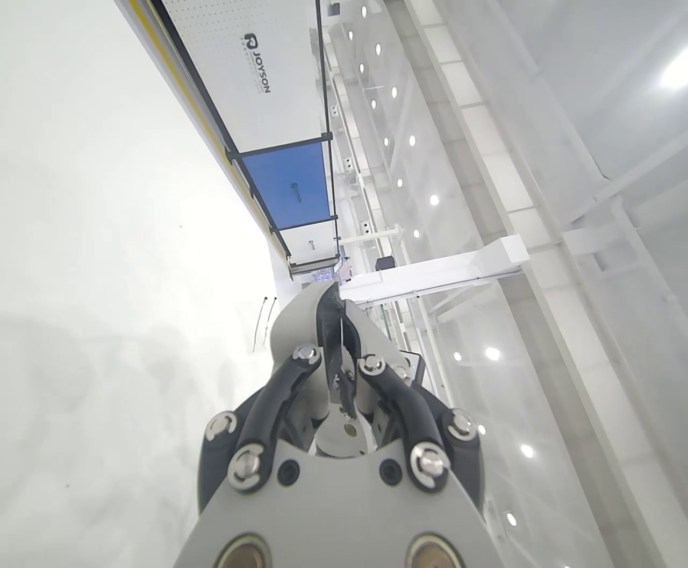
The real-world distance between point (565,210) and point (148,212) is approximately 11.7 ft.
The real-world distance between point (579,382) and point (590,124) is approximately 7.9 ft.
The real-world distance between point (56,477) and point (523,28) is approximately 14.4 ft.
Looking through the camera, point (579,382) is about 7.3 ft away.
